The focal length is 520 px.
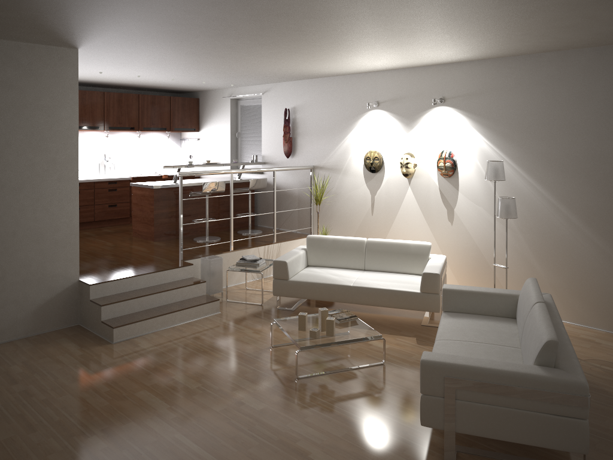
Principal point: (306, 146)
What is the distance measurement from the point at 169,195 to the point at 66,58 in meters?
2.83

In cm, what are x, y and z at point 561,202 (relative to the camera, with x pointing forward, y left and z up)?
(542, -264, -58)

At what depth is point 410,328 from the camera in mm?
5228

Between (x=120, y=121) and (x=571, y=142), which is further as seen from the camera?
(x=120, y=121)

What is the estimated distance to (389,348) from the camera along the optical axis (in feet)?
15.5

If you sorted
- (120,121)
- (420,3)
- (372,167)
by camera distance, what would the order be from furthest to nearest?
(120,121)
(372,167)
(420,3)

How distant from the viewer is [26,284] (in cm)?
499

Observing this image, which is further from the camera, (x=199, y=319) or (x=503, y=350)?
(x=199, y=319)

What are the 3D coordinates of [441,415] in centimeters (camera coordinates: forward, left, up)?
(305, -79, -157)

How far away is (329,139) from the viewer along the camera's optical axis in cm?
764

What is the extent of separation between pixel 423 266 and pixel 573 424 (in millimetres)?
2946

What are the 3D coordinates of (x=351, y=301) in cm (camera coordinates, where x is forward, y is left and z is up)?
(540, -46, -160)

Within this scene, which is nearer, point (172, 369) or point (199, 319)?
point (172, 369)

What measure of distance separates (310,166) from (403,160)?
1677mm

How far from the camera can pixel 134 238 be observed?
25.1ft

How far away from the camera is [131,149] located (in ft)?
31.5

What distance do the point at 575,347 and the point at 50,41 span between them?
5.58m

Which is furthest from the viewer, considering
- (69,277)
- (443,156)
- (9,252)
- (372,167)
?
(372,167)

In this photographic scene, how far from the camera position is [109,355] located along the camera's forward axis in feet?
15.0

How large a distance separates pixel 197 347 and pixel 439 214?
325 centimetres

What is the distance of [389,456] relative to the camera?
10.2 ft

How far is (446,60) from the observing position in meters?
6.05

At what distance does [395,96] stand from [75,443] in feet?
16.7
